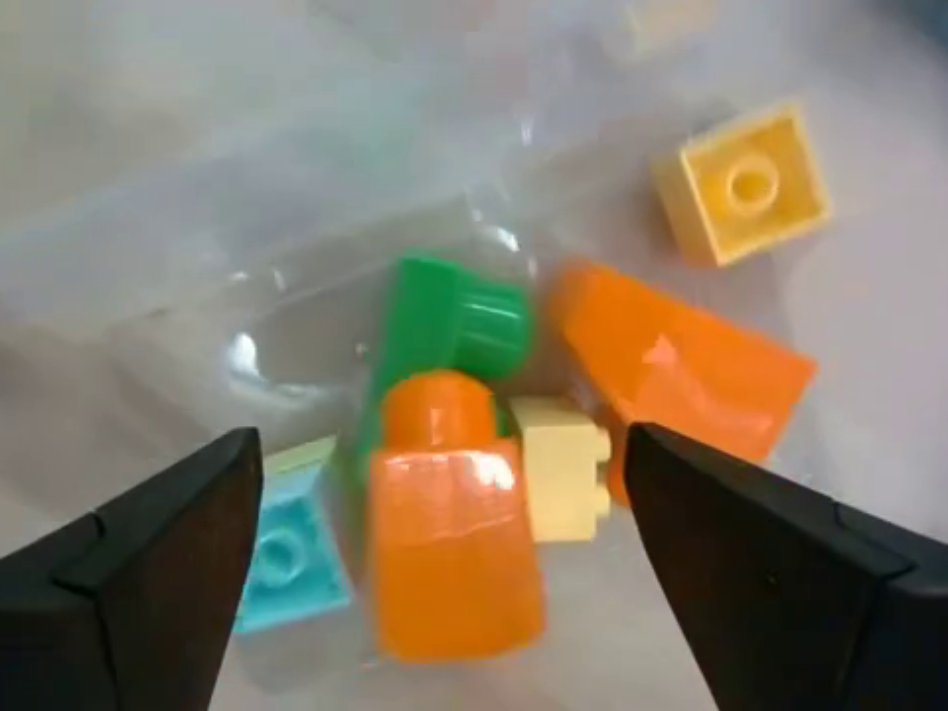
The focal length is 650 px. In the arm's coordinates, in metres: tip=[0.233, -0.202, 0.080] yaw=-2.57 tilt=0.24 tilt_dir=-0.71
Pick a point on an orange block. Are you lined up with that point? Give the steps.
Orange block: pixel (449, 518)
Spot straight below the gripper: (454, 410)
Error right in the image ≈ 0.000 m
Error up in the image ≈ -0.022 m
Image right, in the arm's axes = (cos(yaw), sin(yaw)) = (cos(-2.57), sin(-2.57)) = (-0.841, -0.541)
Image up, in the arm's axes = (-sin(yaw), cos(yaw)) = (0.541, -0.841)
Move = error right * image right + error up * image up = 0.000 * (-0.841, -0.541) + (-0.022) * (0.541, -0.841) = (-0.012, 0.019) m
Target = tip + move = (0.233, -0.202) + (-0.012, 0.019) = (0.221, -0.183) m
Distance to move = sqrt((-0.012)^2 + 0.019^2) = 0.022 m
Lined up (within 0.02 m)? 0.022 >= 0.02, so no
